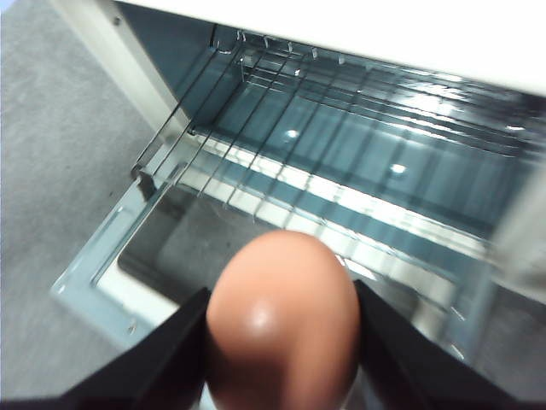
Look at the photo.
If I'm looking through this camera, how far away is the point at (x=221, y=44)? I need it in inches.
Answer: 14 inches or so.
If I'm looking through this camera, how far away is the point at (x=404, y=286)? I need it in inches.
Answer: 12 inches or so.
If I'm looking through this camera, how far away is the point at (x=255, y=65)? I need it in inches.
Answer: 16 inches or so.
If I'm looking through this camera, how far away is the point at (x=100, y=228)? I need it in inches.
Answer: 15 inches or so.
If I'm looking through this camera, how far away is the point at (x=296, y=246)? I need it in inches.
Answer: 4 inches or so.
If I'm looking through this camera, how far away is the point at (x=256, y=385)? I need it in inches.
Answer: 3 inches or so.
